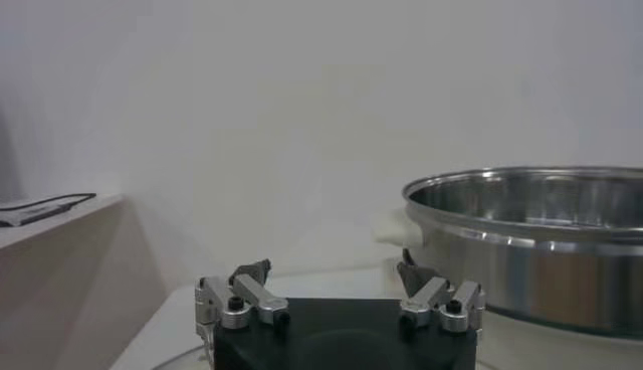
### Roughly how much farther back than the steamer at x=532, y=251 is the point at x=432, y=220? Give it in m.
Approximately 0.062 meters.

### distance from the point at x=432, y=220 to the steamer at x=532, y=251? Give it in m.
Straight line: 0.079 meters.

### Looking at this photo, is the point at x=419, y=254 farther from the camera than the point at x=326, y=95? (Y/N)
N

### Range to the point at x=244, y=30? Give it in m.
0.609 meters from the camera.

### How far from the camera would you say the point at x=4, y=191 is? Give it in m.
Around 0.652 meters.

### Checking: how far is the point at x=352, y=169 from my camera right now? Give it in m.
Its depth is about 0.665 meters.

### Say the depth of the point at x=164, y=297. Give it in m.
Looks like 0.706 meters.

